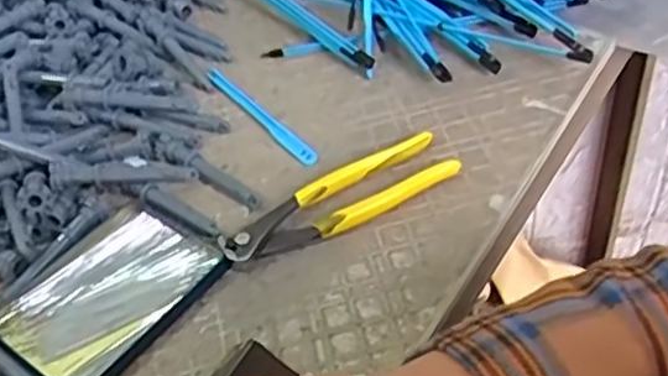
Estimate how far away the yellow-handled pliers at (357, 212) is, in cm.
51.5
